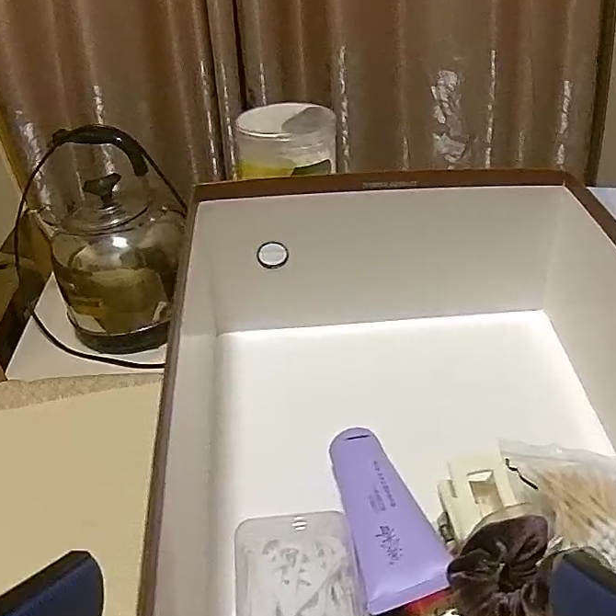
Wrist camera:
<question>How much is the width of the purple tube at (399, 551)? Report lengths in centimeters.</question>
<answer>3.6 cm</answer>
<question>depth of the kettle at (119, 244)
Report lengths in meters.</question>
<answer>0.937 m</answer>
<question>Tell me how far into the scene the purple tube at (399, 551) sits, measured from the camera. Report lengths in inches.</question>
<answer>12.2 in</answer>
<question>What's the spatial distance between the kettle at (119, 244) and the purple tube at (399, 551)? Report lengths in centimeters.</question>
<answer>76.4 cm</answer>
